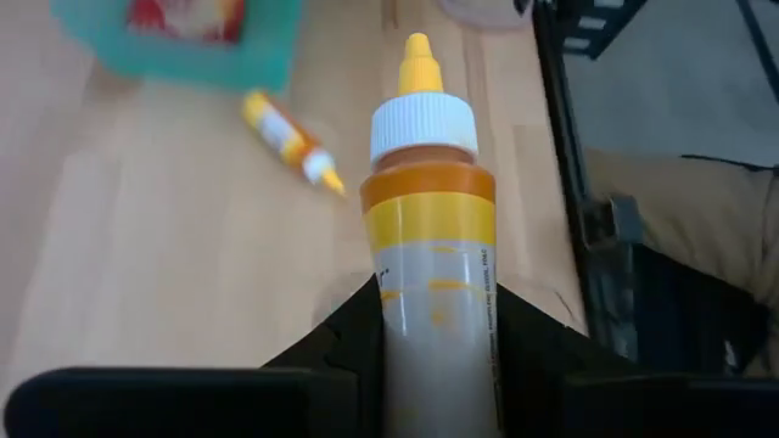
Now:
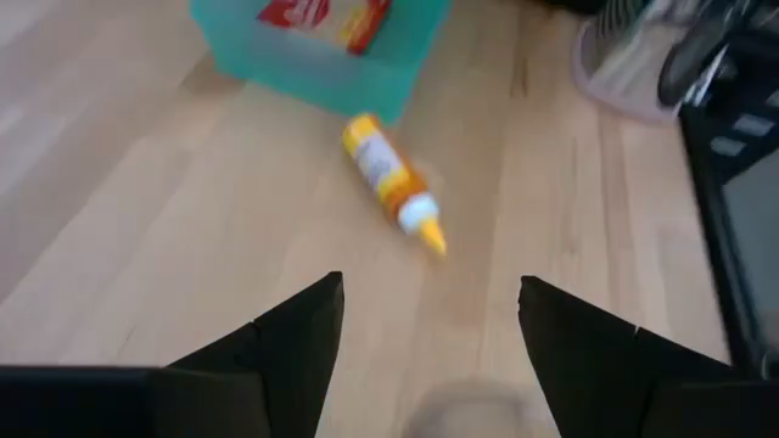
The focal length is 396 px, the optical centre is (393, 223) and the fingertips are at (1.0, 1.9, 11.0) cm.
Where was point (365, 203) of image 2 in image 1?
[276, 163]
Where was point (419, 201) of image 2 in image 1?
[316, 155]
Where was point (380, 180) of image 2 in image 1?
[281, 147]
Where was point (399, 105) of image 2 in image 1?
[283, 76]
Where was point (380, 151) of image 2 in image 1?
[275, 123]
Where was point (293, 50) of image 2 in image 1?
[173, 51]
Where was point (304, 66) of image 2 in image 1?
[189, 60]
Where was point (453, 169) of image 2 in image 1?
[341, 116]
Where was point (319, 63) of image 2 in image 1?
[201, 58]
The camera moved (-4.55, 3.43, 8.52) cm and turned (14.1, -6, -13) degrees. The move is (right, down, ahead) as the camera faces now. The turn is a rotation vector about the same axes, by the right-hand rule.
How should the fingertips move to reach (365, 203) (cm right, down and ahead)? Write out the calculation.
Match in image 1: (276, 163)
Lens distortion: small
With the camera's turn undone = (276, 163) rotated by (-14.1, 6, 13) degrees = (326, 241)
Parallax in x = 326 - 365 = -39 px
Pixels from centre = 326 - 393 = -67 px
Depth = (focal length × move right - pixels from centre × move ahead) / parallax = (396 × (-4.55) - (-67) × 8.52) / (-39) = (-1801.8 - (-570.84)) / (-39) = -1230.96 / (-39) = 31.6 cm
Right of the camera = (x - centre x) × depth / focal length = (365 - 393) × 31.6 / 396 = -2.2 cm
Down from the camera = (y - centre y) × depth / focal length = (203 - 223) × 31.6 / 396 = -1.6 cm
From the fingertips = (right, down, depth) - fingertips = (-2.2, -1.6, 31.6) - (1.0, 1.9, 11.0) = (-3.2, -3.5, 20.6) cm
Between the fingers? no
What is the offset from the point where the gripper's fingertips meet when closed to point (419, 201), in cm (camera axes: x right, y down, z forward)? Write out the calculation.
Match in image 1: (316, 155)
Lens distortion: small
With the camera's turn undone = (316, 155) rotated by (-14.1, 6, 13) degrees = (365, 242)
Parallax in x = 365 - 419 = -54 px
Pixels from centre = 365 - 393 = -28 px
Depth = (focal length × move right - pixels from centre × move ahead) / parallax = (396 × (-4.55) - (-28) × 8.52) / (-54) = (-1801.8 - (-238.56)) / (-54) = -1563.24 / (-54) = 28.9 cm
Right of the camera = (x - centre x) × depth / focal length = (419 - 393) × 28.9 / 396 = 1.9 cm
Down from the camera = (y - centre y) × depth / focal length = (201 - 223) × 28.9 / 396 = -1.6 cm
From the fingertips = (right, down, depth) - fingertips = (1.9, -1.6, 28.9) - (1.0, 1.9, 11.0) = (0.9, -3.5, 17.9) cm
Between the fingers? no
